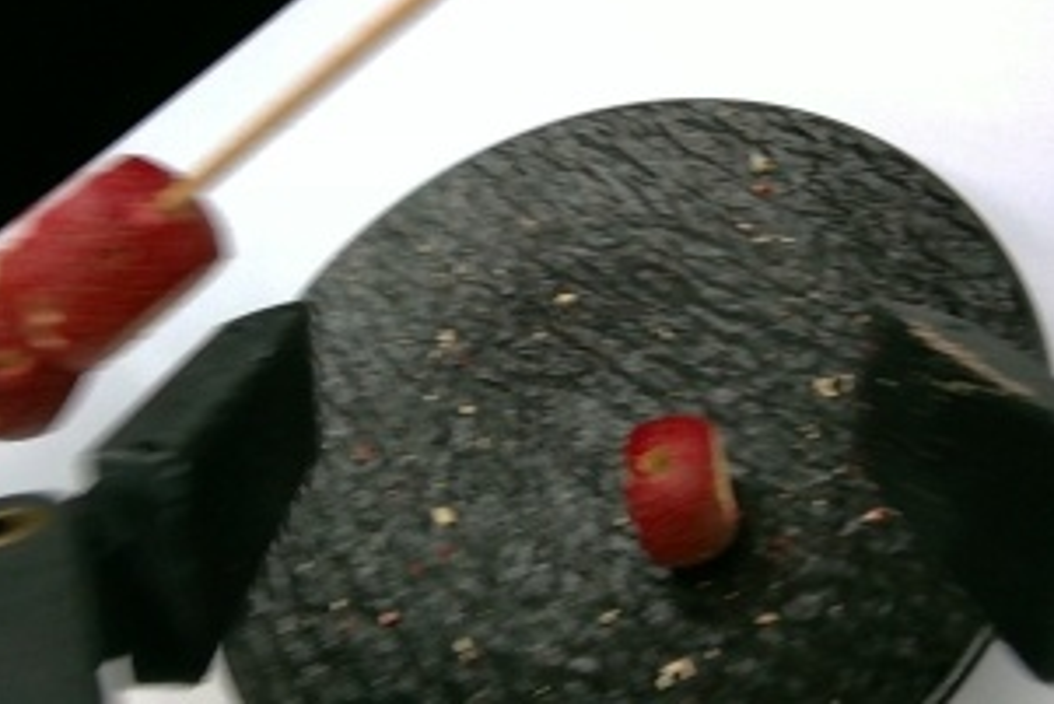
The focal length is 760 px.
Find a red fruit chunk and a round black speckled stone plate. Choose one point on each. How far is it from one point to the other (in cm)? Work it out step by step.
Red fruit chunk: at (674, 481), depth ≈ 14.5 cm
Round black speckled stone plate: at (628, 274), depth ≈ 22.0 cm
Gap in the image plane ≈ 4.0 cm
Depth gap = 22.0 − 14.5 = 7.5 cm
Straight-line distance = √(gap in the image plane² + depth gap²) = √(4.0² + 7.5²) = 8.5 cm
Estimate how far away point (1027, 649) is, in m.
0.07
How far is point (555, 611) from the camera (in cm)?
16.4
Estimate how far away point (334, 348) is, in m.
0.24
